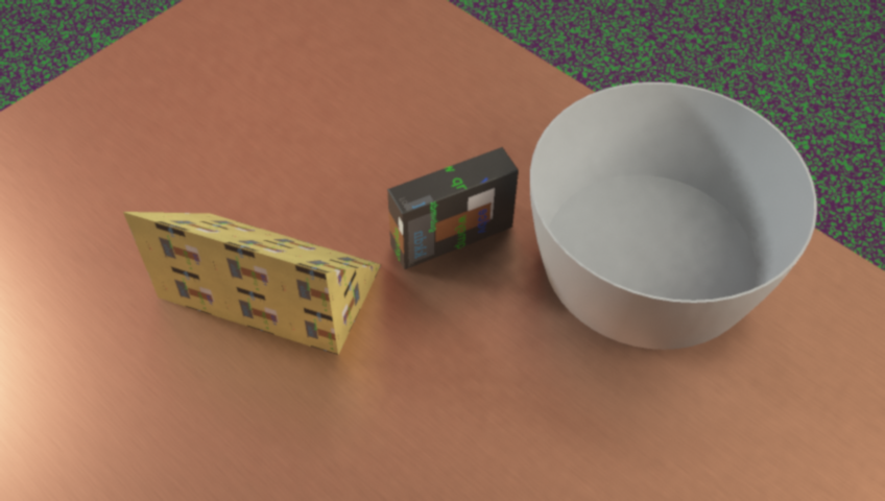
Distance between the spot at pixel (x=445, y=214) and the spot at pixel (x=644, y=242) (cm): 17.7
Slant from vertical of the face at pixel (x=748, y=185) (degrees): 13
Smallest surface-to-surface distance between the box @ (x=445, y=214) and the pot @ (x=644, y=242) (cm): 1.2
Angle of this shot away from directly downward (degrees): 36
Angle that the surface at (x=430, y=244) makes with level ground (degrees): 90
